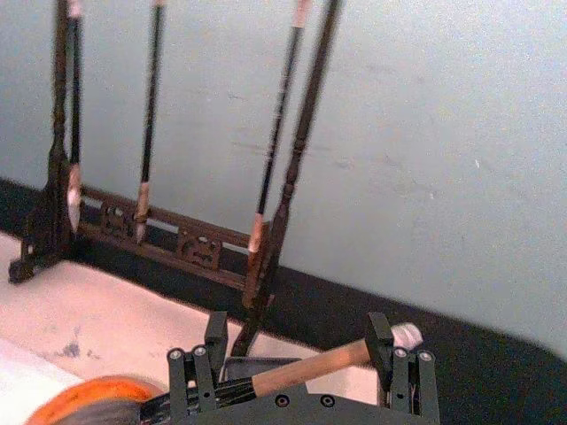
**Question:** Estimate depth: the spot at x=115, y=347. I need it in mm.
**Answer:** 315 mm

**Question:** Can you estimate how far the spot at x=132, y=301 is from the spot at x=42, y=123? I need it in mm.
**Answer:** 380 mm

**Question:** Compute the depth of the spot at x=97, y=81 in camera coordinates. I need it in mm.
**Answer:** 510 mm

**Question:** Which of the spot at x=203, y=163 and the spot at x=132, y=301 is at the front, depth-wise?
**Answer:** the spot at x=132, y=301

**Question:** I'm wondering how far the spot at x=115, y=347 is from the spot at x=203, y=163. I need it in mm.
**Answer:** 275 mm

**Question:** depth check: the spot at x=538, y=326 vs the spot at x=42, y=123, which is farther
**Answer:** the spot at x=42, y=123

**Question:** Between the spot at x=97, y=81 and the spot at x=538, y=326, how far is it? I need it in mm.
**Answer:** 700 mm

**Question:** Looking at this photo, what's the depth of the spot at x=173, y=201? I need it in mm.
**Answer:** 538 mm

